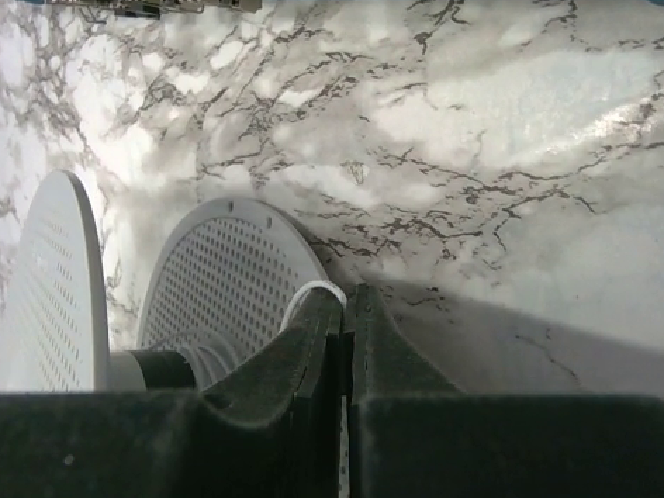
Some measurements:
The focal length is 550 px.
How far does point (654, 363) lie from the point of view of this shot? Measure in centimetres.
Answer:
11 cm.
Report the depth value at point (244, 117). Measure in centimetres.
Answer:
About 21 cm from the camera.
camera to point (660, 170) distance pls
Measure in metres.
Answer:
0.10 m.
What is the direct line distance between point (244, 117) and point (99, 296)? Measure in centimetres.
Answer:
Straight line: 9 cm.
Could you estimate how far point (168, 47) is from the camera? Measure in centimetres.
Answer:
Roughly 25 cm.
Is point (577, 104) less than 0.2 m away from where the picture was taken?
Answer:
yes
